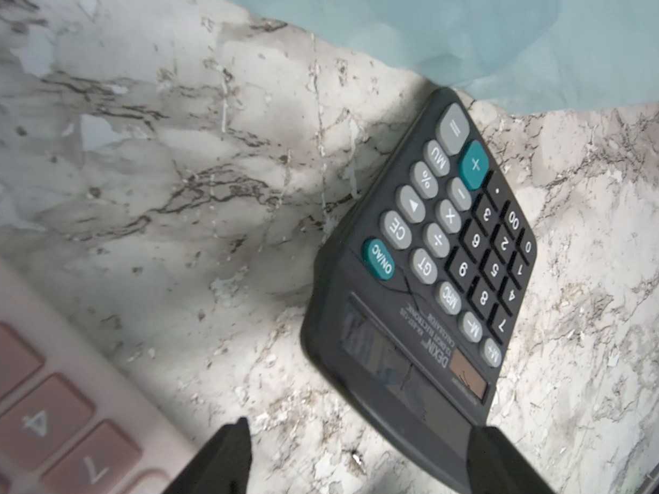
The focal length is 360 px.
[request] 0.08 m forward along the gripper axis — would that still leave it short of the black calculator at [426, 259]?
[reply] no
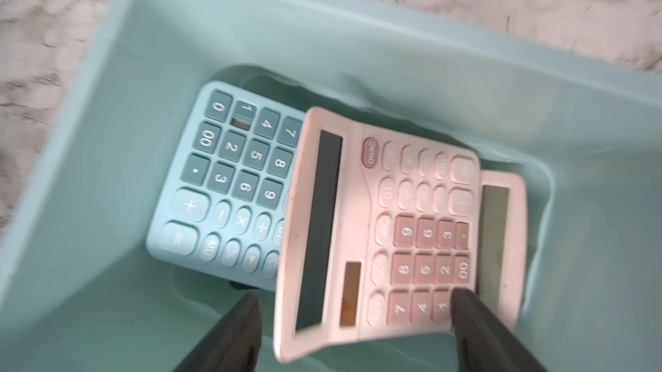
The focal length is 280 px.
[request] 0.05 m forward along the gripper axis — would that still leave it short of the pink calculator at [387, 192]?
[reply] yes
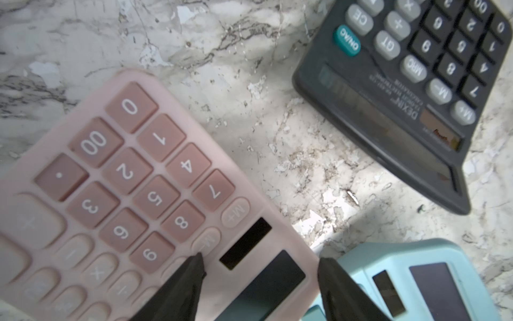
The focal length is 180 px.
[request] 0.1 m forward along the gripper axis — would that still leave it short of the black calculator at [396, 72]?
[reply] no
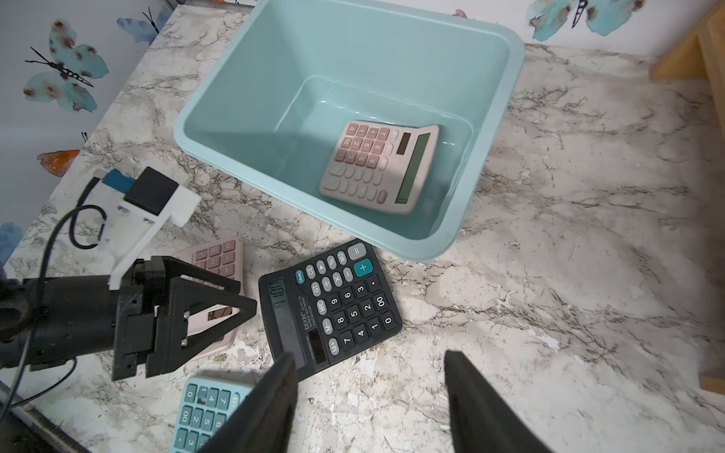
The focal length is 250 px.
[request] 0.71 m forward along the gripper axis — would that still leave it short of the light teal storage box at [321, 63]?
[reply] no
